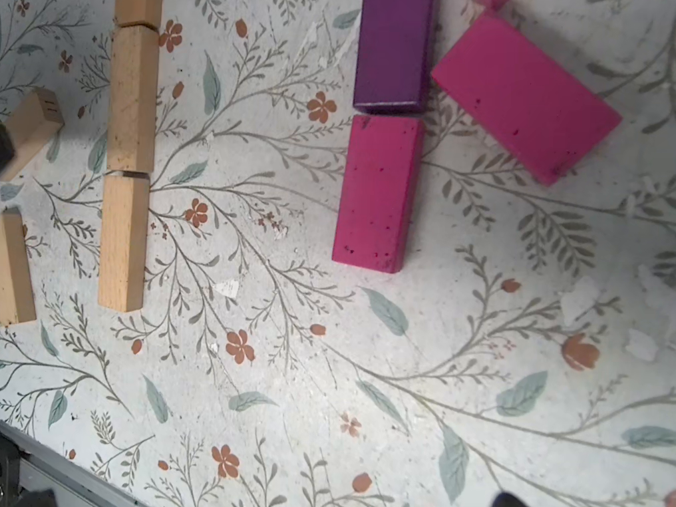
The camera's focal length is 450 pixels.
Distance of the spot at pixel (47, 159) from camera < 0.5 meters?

yes

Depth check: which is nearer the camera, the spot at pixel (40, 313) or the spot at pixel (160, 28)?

the spot at pixel (160, 28)

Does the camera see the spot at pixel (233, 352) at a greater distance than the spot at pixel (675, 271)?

yes

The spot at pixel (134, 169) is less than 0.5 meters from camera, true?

yes

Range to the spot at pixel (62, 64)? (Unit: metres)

0.283 meters

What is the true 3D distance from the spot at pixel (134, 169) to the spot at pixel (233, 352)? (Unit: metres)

0.113 meters

